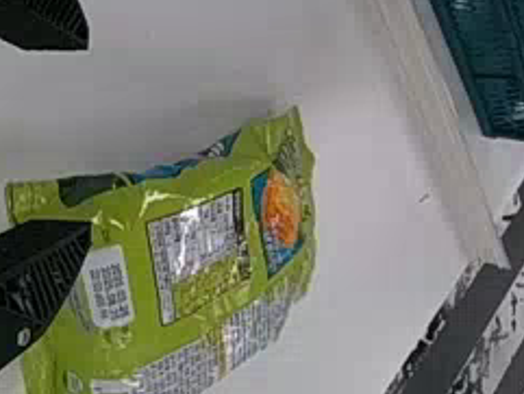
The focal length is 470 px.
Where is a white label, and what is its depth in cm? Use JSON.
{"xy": [105, 273], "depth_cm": 24.2}
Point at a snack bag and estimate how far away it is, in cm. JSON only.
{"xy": [198, 268], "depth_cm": 27.1}
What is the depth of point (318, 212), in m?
0.416
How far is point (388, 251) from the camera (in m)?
0.480
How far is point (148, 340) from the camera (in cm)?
25.9
